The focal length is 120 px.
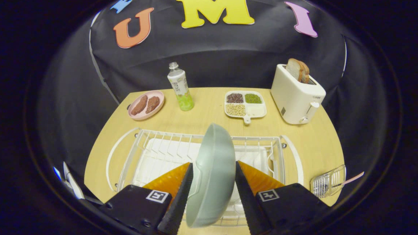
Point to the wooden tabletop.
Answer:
[211,120]

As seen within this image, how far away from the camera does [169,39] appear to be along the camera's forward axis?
1.467 feet

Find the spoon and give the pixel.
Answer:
(354, 177)

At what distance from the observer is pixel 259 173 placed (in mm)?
102

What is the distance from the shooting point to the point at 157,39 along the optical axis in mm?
440

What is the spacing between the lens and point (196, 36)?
438 millimetres

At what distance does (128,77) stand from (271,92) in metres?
0.887

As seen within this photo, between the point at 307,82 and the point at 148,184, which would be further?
the point at 307,82

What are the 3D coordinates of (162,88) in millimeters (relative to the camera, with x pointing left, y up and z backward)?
(310, 213, -701)

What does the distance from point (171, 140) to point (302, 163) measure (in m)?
0.433

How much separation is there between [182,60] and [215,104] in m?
0.345

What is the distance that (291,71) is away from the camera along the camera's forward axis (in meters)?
0.318

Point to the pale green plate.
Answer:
(212, 173)

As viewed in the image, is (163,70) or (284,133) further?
(163,70)

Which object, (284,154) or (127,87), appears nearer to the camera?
(284,154)

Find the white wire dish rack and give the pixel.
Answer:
[153, 148]

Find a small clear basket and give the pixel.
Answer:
(328, 182)

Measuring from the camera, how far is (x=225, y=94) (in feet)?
1.839

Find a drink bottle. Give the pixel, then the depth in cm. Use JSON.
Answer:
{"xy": [180, 87], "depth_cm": 38.9}

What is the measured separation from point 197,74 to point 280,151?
58.1 centimetres

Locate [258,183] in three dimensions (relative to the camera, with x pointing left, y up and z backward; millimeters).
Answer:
(-43, -68, -82)

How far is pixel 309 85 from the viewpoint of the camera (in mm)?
259

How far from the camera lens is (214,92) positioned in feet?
1.917
